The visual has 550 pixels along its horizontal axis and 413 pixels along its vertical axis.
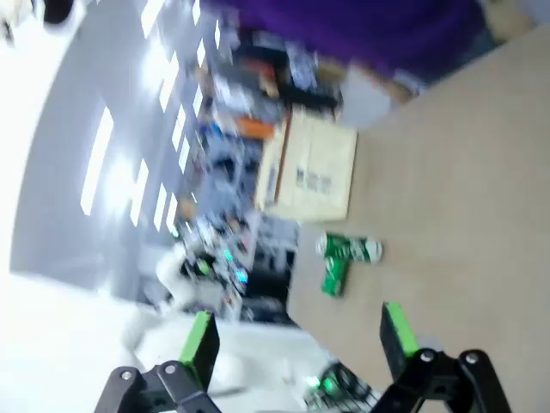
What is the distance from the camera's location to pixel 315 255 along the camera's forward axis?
0.984 meters

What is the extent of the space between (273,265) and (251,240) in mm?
1158

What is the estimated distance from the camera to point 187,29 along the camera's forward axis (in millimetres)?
4756

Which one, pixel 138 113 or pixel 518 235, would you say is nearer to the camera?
pixel 518 235

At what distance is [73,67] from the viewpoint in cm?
211.5

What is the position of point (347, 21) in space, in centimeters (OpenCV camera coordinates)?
(13.2, -35.0, 48.3)

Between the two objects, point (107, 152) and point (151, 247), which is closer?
point (107, 152)

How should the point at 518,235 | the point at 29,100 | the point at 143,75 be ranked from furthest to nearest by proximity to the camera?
the point at 143,75
the point at 29,100
the point at 518,235

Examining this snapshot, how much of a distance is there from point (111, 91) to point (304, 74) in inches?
89.46

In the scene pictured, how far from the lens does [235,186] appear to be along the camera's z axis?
5.491 meters

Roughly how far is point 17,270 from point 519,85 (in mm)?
3093

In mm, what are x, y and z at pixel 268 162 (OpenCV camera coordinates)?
(-27, -187, 1132)

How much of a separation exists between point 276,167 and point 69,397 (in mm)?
1533

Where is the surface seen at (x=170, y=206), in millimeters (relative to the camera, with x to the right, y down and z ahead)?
(-2004, -128, 5649)

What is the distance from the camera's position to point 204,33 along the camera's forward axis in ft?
17.843

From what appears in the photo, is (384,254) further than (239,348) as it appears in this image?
No

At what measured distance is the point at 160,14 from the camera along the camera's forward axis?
11.262ft

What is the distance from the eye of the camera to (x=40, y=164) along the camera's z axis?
208.7cm

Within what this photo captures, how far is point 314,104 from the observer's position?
3.117m

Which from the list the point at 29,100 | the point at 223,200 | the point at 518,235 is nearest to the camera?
the point at 518,235

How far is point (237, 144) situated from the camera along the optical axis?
17.608ft

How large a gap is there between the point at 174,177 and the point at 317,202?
5.260 metres

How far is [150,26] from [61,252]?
9.879ft
